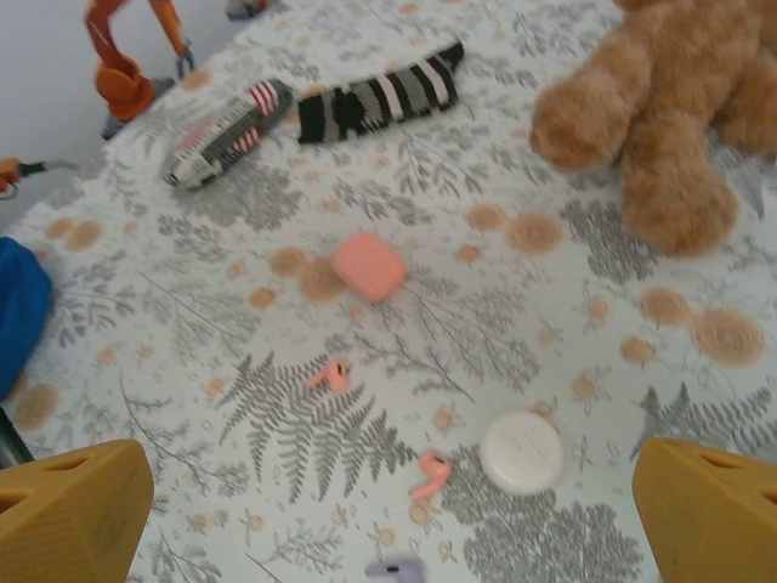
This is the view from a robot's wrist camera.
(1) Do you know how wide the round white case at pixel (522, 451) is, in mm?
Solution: 49 mm.
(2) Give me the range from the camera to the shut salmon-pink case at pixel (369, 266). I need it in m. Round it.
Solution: 0.37 m.
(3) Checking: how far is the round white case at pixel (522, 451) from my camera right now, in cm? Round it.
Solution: 28 cm.
